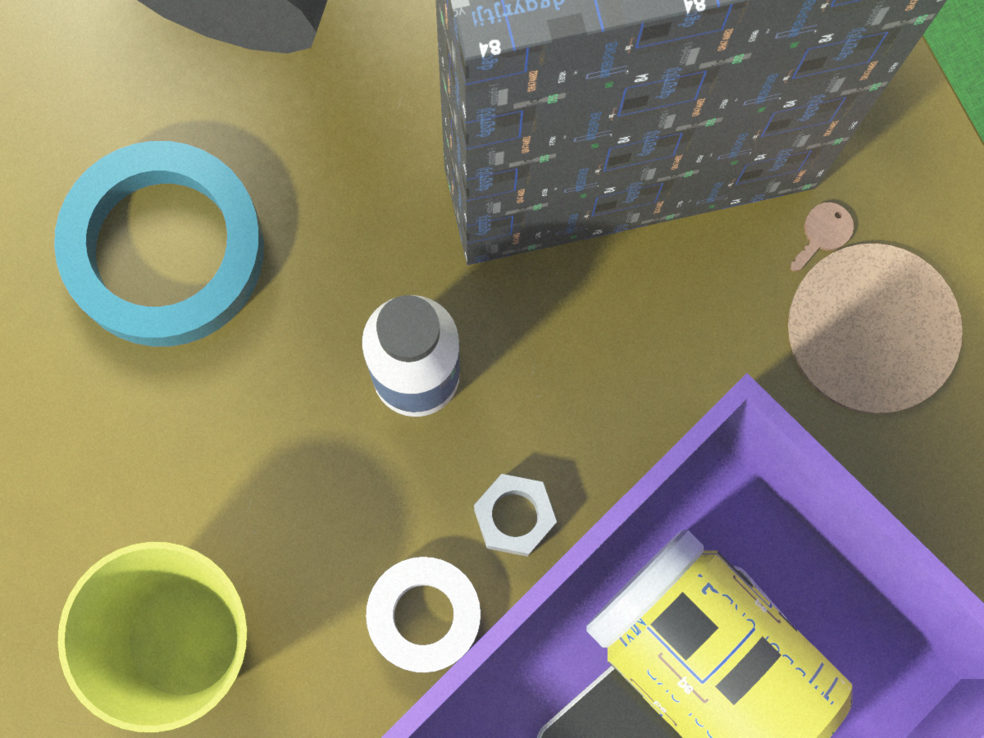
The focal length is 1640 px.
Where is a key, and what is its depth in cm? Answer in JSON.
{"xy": [824, 231], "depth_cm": 91.2}
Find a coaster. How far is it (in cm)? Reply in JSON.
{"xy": [875, 328], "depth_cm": 90.2}
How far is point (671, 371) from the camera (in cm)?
90.0
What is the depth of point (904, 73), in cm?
93.4
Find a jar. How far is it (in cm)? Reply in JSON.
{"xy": [717, 651], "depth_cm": 79.1}
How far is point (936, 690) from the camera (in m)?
0.867
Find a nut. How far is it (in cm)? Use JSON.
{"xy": [526, 491], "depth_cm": 86.7}
